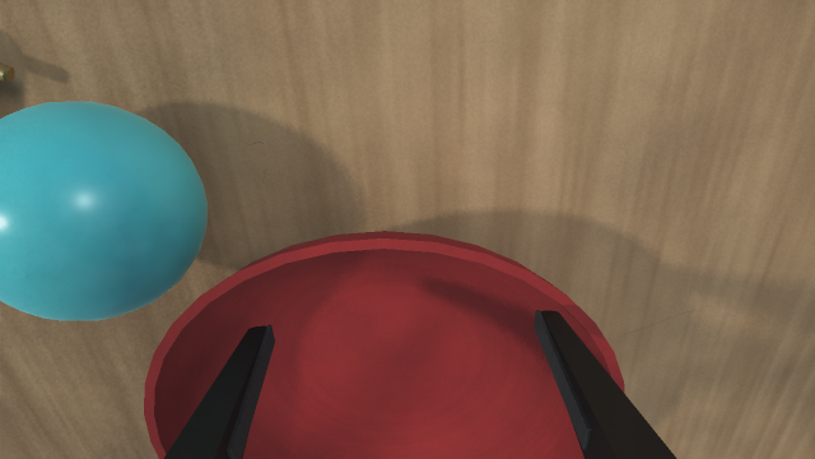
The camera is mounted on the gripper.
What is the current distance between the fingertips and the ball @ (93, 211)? The ball @ (93, 211) is located 7.6 cm from the end effector's fingertips.
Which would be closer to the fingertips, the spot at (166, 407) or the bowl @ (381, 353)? If you compare the spot at (166, 407) and the bowl @ (381, 353), the one nearest the gripper jaws is the bowl @ (381, 353).
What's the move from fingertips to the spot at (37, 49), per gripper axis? From the current fingertip position, the spot at (37, 49) is reached by moving 10.0 cm left, 6.2 cm up and 4.7 cm forward.
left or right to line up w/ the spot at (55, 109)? Compared with the jaws, the spot at (55, 109) is off to the left.
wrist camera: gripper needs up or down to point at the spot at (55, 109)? To be aimed dead at the spot at (55, 109), I should move in my camera view up.
